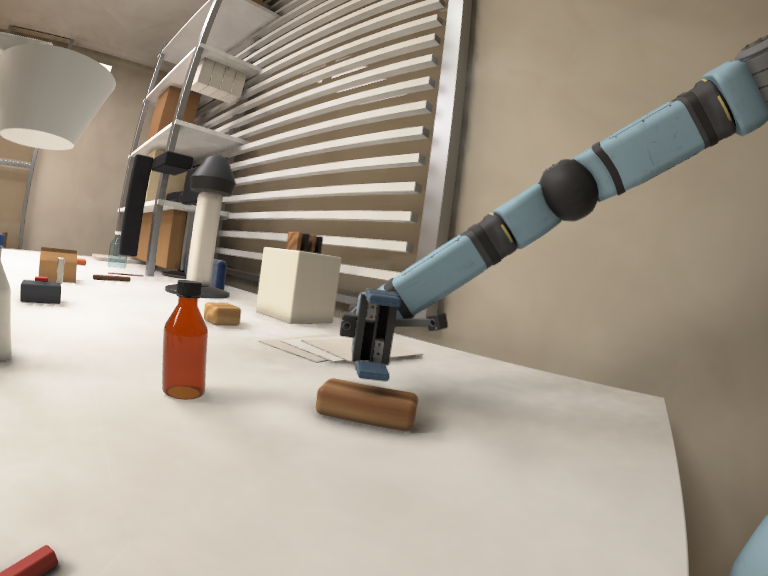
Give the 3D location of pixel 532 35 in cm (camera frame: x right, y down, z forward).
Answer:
(54.1, -92.0, 108.8)

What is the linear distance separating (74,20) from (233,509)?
412.7 cm

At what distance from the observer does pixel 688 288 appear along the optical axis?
794mm

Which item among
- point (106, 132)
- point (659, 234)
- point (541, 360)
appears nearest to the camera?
point (659, 234)

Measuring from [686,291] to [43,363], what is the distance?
4.551ft

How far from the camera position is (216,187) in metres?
1.340

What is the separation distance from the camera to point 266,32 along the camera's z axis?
2.110 metres

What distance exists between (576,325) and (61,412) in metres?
1.157

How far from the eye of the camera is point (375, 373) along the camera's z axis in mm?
459

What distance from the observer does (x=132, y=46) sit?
8.661ft

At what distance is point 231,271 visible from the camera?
2067 mm

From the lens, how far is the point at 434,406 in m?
0.564

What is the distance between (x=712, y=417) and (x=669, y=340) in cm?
26.5

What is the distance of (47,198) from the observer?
2.592 meters

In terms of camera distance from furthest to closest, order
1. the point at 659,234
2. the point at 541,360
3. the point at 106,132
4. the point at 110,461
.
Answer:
the point at 106,132, the point at 541,360, the point at 659,234, the point at 110,461

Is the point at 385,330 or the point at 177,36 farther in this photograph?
the point at 177,36

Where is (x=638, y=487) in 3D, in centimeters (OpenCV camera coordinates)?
(28.8, 22.6, 31.8)

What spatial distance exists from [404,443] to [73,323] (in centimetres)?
72.0

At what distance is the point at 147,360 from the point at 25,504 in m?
0.402

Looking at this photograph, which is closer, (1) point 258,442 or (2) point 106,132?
(1) point 258,442

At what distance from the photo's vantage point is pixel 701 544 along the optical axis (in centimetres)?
64.8

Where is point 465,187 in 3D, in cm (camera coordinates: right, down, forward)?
(28.2, -34.8, 125.5)

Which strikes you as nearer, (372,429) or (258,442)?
(258,442)
